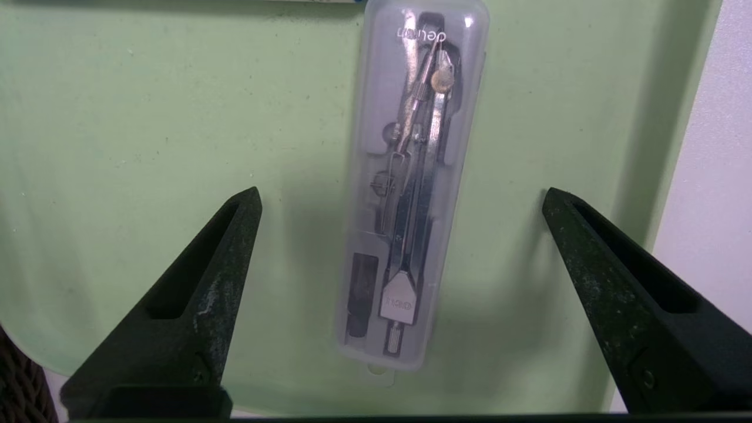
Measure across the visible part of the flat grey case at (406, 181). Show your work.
Physical size ≈ 3.6 cm
Edge pixels: (350, 175), (458, 187)
Size in pixels = √((458 − 350)² + (187 − 175)²) = 109 px
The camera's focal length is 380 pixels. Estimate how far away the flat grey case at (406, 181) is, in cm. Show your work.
Depth = focal length × physical size ÷ size in pixels = 380 × 3.6 ÷ 109 = 12.6 cm
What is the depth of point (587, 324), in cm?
13.1
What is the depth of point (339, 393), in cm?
16.2
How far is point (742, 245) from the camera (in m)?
0.116
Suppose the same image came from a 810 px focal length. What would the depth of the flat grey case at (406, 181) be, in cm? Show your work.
Depth = focal length × physical size ÷ size in pixels = 810 × 3.6 ÷ 109 = 26.8 cm
